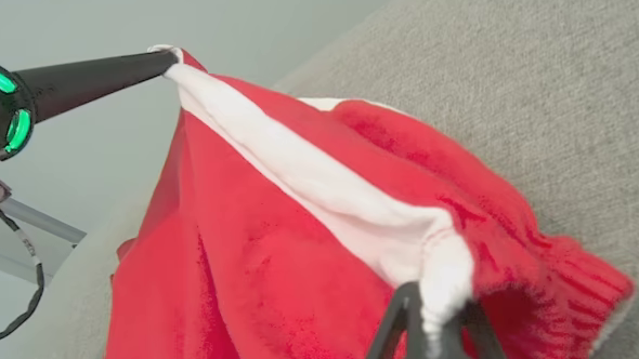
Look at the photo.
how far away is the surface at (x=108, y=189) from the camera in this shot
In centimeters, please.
approx. 115.5 centimeters
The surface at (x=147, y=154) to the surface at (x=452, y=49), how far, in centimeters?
approx. 89.2 centimeters
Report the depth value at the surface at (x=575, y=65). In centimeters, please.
approx. 16.5 centimeters
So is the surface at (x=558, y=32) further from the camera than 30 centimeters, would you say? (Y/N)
N
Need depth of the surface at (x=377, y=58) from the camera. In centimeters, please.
approx. 28.5 centimeters
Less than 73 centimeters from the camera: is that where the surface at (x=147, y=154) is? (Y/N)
N
